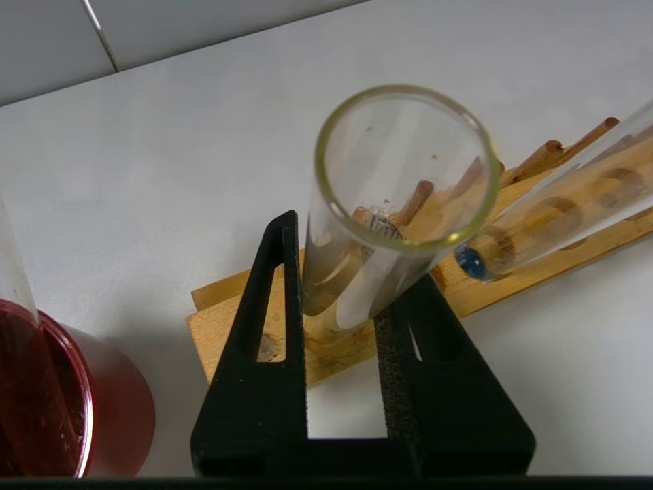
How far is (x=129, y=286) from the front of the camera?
22.4 centimetres

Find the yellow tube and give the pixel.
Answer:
[402, 205]

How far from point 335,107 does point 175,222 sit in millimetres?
120

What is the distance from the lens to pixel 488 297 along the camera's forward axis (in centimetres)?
14.8

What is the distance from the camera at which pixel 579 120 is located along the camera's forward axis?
0.286 m

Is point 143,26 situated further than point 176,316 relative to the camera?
Yes

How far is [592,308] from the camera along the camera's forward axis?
24.7 cm

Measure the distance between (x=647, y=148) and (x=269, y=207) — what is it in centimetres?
17.0

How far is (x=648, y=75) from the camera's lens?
0.995 feet

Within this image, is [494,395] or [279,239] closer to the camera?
[494,395]

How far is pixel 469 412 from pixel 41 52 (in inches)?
11.05

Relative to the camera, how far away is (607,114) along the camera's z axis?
0.949 feet

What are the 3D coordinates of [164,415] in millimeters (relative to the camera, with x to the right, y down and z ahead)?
(-78, 82, 205)

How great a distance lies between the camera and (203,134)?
0.257 metres

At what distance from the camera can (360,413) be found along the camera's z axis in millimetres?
215

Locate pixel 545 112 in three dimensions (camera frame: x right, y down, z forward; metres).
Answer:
(0.138, -0.084, 0.286)

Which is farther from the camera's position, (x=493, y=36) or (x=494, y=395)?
(x=493, y=36)
